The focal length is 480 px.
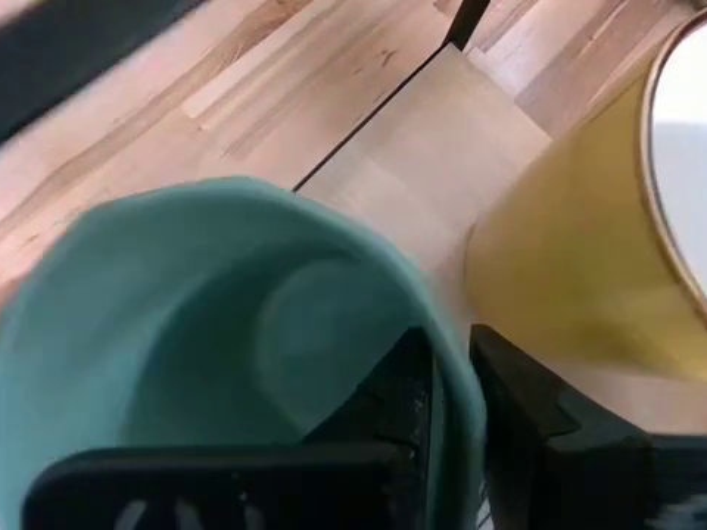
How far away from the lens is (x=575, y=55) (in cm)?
29.3

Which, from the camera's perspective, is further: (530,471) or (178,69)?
(178,69)

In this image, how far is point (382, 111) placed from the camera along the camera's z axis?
0.21m

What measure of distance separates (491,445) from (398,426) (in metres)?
0.03

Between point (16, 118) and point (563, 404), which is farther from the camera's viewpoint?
point (16, 118)

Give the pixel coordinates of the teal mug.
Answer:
(220,339)

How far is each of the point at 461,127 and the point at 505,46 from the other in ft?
0.35

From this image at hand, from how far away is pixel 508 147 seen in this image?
21.8 centimetres

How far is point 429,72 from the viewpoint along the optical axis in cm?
22.0

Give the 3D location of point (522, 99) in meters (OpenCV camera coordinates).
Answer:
(0.102, -0.100, 0.280)

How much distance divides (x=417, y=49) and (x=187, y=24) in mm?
122

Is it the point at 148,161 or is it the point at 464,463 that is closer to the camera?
the point at 464,463

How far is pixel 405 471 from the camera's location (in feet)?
0.12

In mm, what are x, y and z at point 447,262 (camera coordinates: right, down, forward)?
(40, -1, 203)

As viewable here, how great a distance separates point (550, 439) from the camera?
0.06m

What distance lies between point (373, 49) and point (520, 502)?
0.838 feet

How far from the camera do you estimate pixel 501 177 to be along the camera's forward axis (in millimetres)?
215

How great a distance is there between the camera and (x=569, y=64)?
291mm
